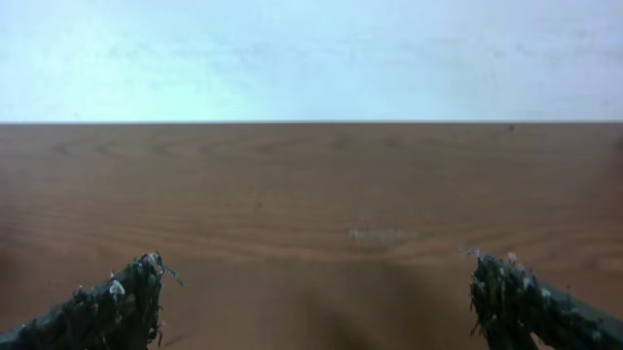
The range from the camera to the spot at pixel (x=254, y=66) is 58 cm.
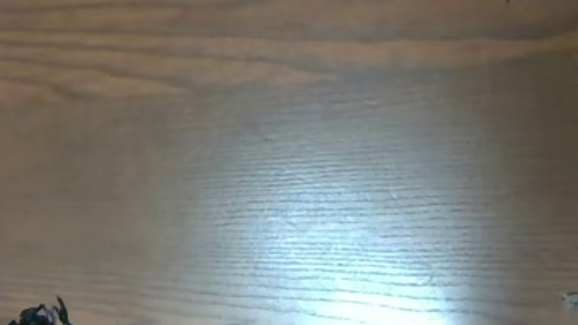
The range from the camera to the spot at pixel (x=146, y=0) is 35 cm.
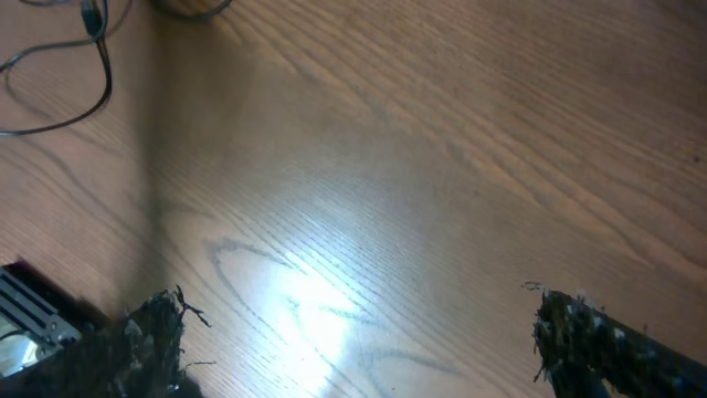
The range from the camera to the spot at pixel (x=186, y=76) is 40 cm.
